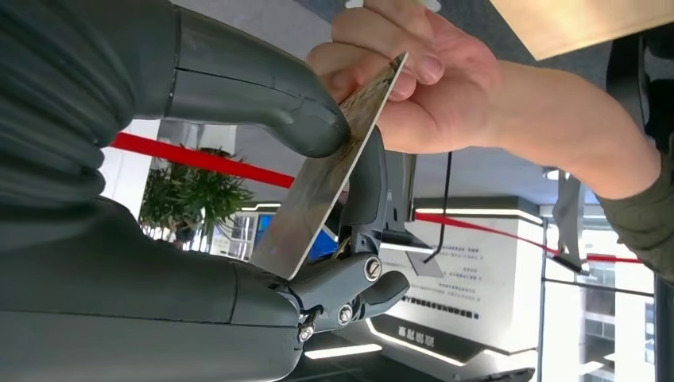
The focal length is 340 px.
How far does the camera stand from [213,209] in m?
2.885

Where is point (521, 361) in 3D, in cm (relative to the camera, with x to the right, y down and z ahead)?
(212.5, 190.4, 388.4)

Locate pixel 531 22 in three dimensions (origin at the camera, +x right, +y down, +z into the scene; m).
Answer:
(0.250, -0.222, 0.435)

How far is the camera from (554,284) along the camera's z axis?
4.171 metres

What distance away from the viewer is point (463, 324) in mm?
4169

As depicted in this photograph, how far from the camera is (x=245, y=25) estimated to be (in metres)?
1.745

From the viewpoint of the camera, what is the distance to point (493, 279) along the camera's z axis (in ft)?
13.418

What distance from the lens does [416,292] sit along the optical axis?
4571mm

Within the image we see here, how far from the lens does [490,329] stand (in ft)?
13.166

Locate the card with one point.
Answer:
[330,174]

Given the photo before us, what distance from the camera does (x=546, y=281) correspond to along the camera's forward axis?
4207 mm
